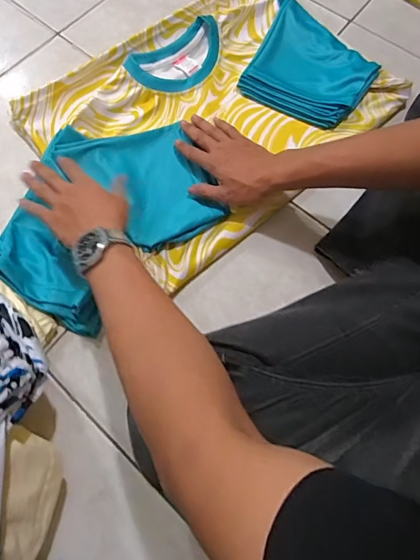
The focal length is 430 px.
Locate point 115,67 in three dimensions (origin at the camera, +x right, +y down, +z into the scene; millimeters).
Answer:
(-161, -361, 662)

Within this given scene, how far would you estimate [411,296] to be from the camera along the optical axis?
1.672 ft

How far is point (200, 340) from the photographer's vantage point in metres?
0.396

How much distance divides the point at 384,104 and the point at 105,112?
0.453m

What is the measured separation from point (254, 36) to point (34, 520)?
0.739m

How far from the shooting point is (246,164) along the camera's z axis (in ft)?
1.834

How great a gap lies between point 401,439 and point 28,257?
1.494 feet

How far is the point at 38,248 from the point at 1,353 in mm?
223

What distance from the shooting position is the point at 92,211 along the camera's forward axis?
50.2 cm

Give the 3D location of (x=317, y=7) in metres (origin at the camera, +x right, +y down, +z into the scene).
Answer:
(0.210, -0.524, 0.752)

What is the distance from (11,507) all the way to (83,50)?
2.170 feet

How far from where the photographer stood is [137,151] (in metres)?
0.626

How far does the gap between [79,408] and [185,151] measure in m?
0.365

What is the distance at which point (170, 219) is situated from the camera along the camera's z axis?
600 millimetres

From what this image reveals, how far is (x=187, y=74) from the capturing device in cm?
66.7

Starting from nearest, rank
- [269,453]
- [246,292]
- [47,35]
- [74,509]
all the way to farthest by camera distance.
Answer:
[269,453], [74,509], [246,292], [47,35]

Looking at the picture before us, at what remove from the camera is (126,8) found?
71.2 centimetres

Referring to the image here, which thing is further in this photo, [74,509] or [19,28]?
[19,28]

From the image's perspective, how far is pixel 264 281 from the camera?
627mm

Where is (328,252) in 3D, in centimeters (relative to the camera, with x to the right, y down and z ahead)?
(15.8, -4.7, 61.9)

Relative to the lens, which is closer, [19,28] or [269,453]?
[269,453]

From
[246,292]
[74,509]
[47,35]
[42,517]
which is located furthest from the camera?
[47,35]
